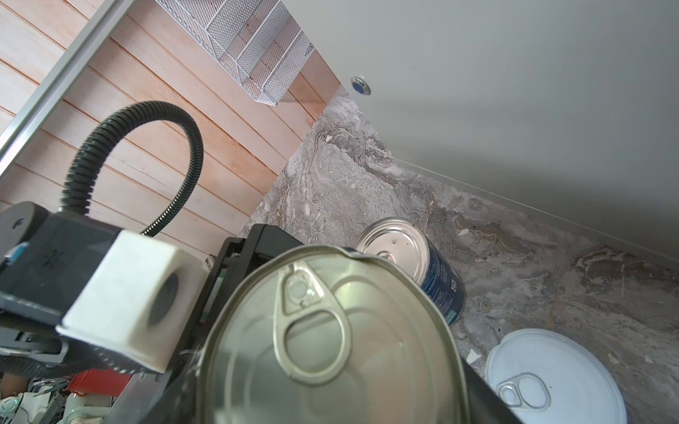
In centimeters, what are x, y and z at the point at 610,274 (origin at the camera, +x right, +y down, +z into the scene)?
(23.7, 5.1, 25.6)

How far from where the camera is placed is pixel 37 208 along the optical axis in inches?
3.33

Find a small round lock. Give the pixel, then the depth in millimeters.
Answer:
(360, 85), 311 millimeters

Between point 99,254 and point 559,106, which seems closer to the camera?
point 99,254

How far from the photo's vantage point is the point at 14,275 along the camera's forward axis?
2.46 inches

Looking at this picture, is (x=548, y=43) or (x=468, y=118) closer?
(x=548, y=43)

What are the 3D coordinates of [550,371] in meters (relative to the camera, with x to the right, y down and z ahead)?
(0.148, 0.105, 0.205)

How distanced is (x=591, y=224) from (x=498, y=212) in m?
0.087

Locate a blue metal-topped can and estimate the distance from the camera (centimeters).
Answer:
[436, 277], 25.3 centimeters

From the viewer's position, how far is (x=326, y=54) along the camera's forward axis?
12.08 inches

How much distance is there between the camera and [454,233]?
0.354m

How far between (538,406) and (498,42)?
0.746 ft

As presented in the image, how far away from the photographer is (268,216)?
63.9 centimetres

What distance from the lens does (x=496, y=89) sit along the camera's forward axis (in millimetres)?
194

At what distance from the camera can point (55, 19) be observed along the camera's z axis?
42.7 cm

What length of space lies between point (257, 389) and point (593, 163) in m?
0.242

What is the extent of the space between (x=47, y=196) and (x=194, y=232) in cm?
28.5

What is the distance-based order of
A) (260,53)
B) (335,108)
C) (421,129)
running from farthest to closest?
(335,108) → (260,53) → (421,129)

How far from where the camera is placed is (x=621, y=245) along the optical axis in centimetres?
25.0
